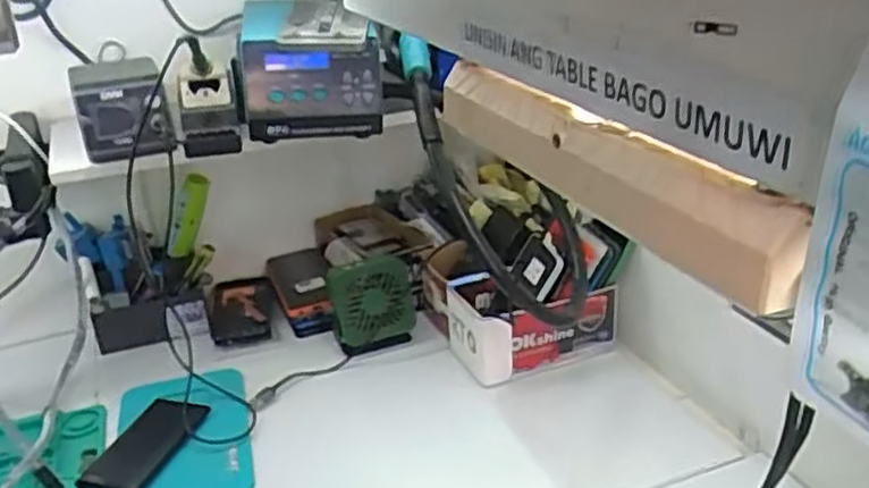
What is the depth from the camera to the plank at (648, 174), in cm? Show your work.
Edge pixels: (452, 71), (801, 275)
Real size across the line of sight ≈ 21.0 cm
Size in pixels = √((801 - 452)² + (275 - 71)²) = 404 px
Focal length ≈ 800 px
Depth = focal length × real size / size in pixels = 800 × 21.0 / 404 = 41.6 cm
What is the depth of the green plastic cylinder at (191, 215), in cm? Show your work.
Edge pixels: (197, 173), (180, 257)
Real size across the line of sight ≈ 11.0 cm
Size in pixels = √((197 - 180)² + (257 - 173)²) = 86 px
Depth = focal length × real size / size in pixels = 800 × 11.0 / 86 = 102.3 cm
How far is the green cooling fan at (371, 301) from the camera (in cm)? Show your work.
Edge pixels: (364, 259), (380, 341)
Real size across the line of sight ≈ 10.5 cm
Size in pixels = √((380 - 364)² + (341 - 259)²) = 84 px
Depth = focal length × real size / size in pixels = 800 × 10.5 / 84 = 100.0 cm
